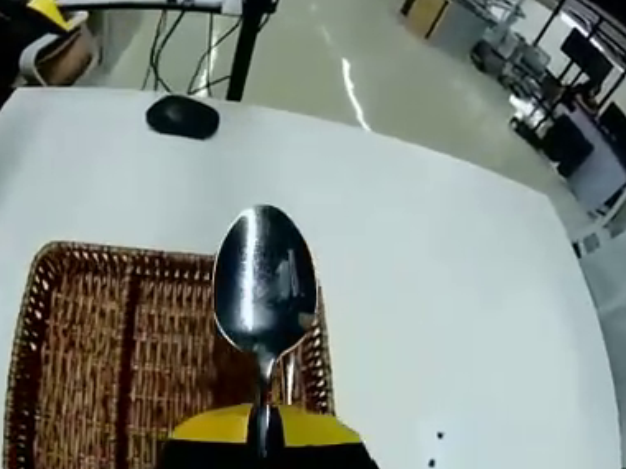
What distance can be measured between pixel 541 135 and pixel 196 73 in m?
3.655

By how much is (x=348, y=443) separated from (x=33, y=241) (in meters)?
0.353

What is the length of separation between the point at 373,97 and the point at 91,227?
7.772 feet

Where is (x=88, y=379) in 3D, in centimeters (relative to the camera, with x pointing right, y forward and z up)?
(-18.3, 22.6, -12.0)

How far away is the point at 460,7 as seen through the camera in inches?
135.45

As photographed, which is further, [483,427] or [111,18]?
[111,18]

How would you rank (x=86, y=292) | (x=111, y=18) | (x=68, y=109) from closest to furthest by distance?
(x=86, y=292) < (x=68, y=109) < (x=111, y=18)

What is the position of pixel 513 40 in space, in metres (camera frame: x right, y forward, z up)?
(2.963, 3.806, 2.770)

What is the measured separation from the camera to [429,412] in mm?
331

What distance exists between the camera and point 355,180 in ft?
1.599

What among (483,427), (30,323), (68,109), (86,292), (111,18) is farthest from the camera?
(111,18)

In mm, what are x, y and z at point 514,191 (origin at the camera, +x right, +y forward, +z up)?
(456, 686, 101)

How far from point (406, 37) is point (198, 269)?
4421 mm

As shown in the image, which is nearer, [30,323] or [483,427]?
[30,323]

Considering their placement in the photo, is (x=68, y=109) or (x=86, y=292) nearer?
(x=86, y=292)

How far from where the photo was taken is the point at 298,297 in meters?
0.146

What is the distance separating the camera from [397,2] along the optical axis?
4911 mm

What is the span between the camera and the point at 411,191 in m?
0.522

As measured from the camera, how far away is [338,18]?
10.661 feet

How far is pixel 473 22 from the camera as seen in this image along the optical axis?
361.9 centimetres

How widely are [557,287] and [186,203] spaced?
676 mm

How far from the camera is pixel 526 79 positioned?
398.1cm

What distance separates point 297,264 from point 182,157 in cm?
31.4
